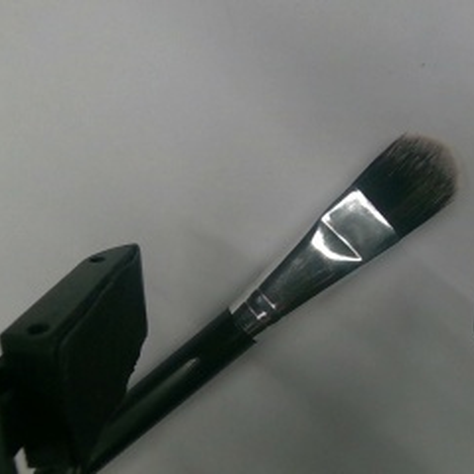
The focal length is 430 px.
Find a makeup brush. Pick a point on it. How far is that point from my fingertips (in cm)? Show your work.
Where the fingertips would meet: pixel (305, 269), depth ≈ 11.2 cm
Makeup brush: pixel (401, 190), depth ≈ 10.9 cm
Forward = object depth − fingertip depth = 10.9 − 11.2 = -0.3 cm
Right of the fingertips ≈ 2.4 cm
Down from the fingertips ≈ -2.0 cm
Distance = √(forward² + right² + down²) = √((-0.3)² + 2.4² + (-2.0)²) = 3.1 cm
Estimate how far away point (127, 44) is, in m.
0.116
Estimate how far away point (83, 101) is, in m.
0.117
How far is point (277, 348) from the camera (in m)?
0.120
